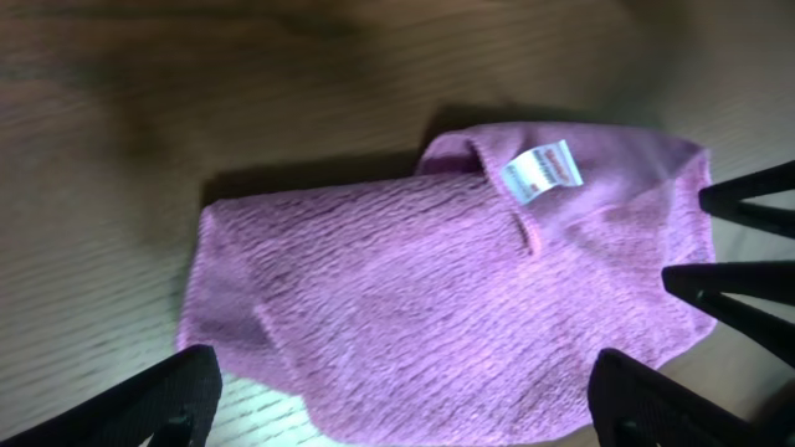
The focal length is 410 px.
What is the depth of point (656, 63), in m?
0.244
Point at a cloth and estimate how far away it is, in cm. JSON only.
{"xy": [420, 302], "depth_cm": 17.9}
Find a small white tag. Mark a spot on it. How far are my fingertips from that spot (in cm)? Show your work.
Where the fingertips would meet: at (396, 366), depth ≈ 9.5 cm
Small white tag: at (542, 169), depth ≈ 17.7 cm
Forward = object depth - fingertip depth = 17.7 - 9.5 = 8.2 cm
Right of the fingertips ≈ 6.3 cm
Down from the fingertips ≈ -5.8 cm
Distance = sqrt(forward^2 + right^2 + down^2) = sqrt(8.2^2 + 6.3^2 + (-5.8)^2) = 11.9 cm
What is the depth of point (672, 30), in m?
0.245
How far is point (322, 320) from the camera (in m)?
0.151
